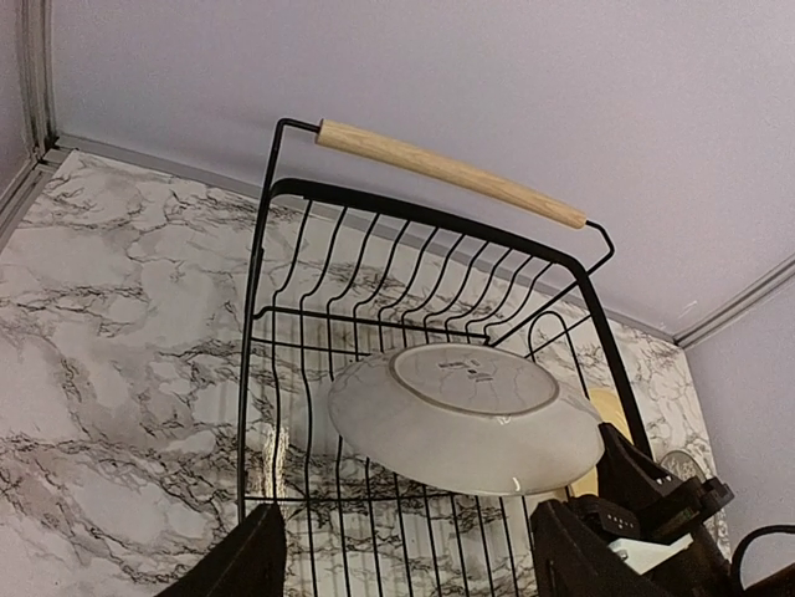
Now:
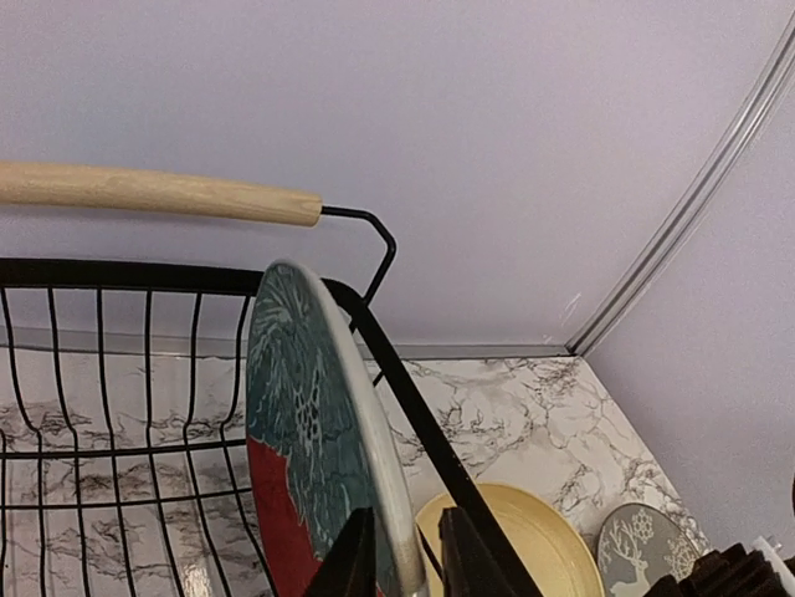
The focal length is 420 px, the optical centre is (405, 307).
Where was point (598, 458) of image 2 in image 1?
[673, 418]
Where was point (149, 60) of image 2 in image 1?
[517, 93]
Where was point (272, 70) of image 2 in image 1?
[579, 121]
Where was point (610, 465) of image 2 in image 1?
[679, 427]
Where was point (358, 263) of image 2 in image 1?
[576, 237]
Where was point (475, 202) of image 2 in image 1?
[654, 222]
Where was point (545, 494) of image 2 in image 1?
hidden
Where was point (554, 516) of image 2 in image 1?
hidden
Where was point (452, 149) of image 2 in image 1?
[653, 189]
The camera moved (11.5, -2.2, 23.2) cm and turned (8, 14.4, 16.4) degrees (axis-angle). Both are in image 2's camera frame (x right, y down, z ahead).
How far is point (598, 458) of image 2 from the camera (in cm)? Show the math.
Same point in image 1: (673, 418)
Lens distortion: too large to triangulate
Depth by eye ≈ 47.2 cm
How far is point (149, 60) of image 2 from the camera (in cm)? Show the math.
Same point in image 1: (517, 93)
Lens distortion: too large to triangulate
Depth by eye ≈ 19.7 cm
